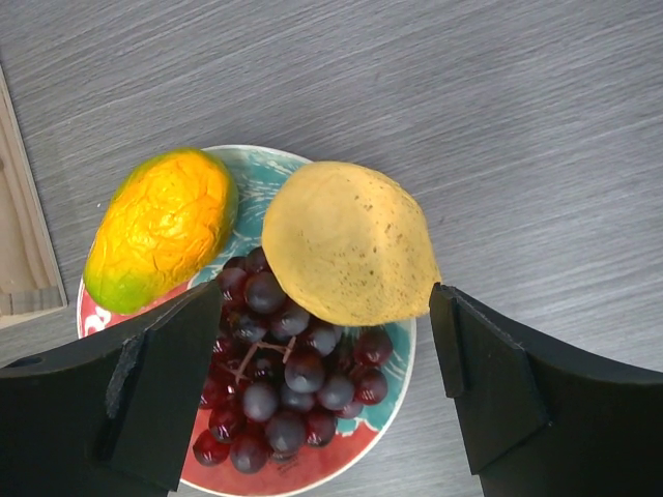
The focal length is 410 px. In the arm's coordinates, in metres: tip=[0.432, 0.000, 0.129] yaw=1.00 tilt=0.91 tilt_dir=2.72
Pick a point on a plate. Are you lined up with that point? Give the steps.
Plate: at (259, 168)
Going straight down, the gripper lands at: (334, 292)
Offset right in the image ≈ -0.058 m
Offset up in the image ≈ 0.068 m
Image right, in the arm's axes = (cos(yaw), sin(yaw)) = (cos(1.00), sin(1.00)) = (0.540, 0.841)
Image up, in the arm's axes = (-sin(yaw), cos(yaw)) = (-0.841, 0.540)
Move = offset right × image right + offset up × image up = -0.058 × (0.540, 0.841) + 0.068 × (-0.841, 0.540) = (-0.089, -0.012) m
Target = tip + move = (0.432, 0.000) + (-0.089, -0.012) = (0.343, -0.012) m
Length of the move = √((-0.089)² + (-0.012)²) = 0.090 m
Lined up (within 0.02 m)? 0.090 ≥ 0.02, so no
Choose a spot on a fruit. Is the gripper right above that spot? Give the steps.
Fruit: at (169, 220)
Going straight down, the gripper lands at: (334, 292)
Offset right in the image ≈ -0.085 m
Offset up in the image ≈ 0.033 m
Image right, in the arm's axes = (cos(yaw), sin(yaw)) = (cos(1.00), sin(1.00)) = (0.540, 0.841)
Image up, in the arm's axes = (-sin(yaw), cos(yaw)) = (-0.841, 0.540)
Move = offset right × image right + offset up × image up = -0.085 × (0.540, 0.841) + 0.033 × (-0.841, 0.540) = (-0.074, -0.054) m
Target = tip + move = (0.432, 0.000) + (-0.074, -0.054) = (0.358, -0.054) m
Length of the move = √((-0.074)² + (-0.054)²) = 0.092 m
Lined up (within 0.02 m)? 0.092 ≥ 0.02, so no
